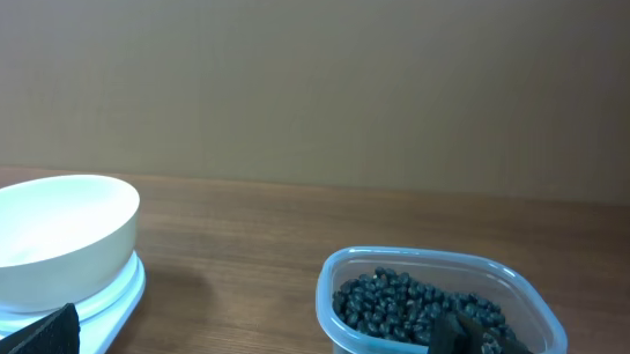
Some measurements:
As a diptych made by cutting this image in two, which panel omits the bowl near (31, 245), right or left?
right
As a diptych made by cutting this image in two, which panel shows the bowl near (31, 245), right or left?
left
